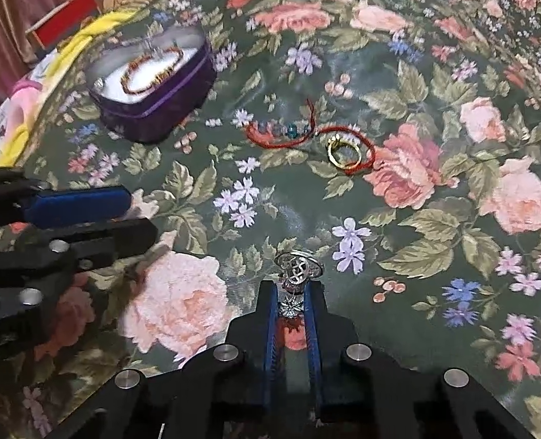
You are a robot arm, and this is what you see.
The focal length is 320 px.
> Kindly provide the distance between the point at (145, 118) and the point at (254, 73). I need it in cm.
About 8.6 cm.
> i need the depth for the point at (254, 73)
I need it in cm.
I'd say 21.3 cm.
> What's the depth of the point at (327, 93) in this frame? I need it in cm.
Roughly 19.2 cm.
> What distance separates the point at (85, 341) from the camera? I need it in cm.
Estimated at 12.7 cm.
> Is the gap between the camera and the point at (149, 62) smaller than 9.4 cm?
No
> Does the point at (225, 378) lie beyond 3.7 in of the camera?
No
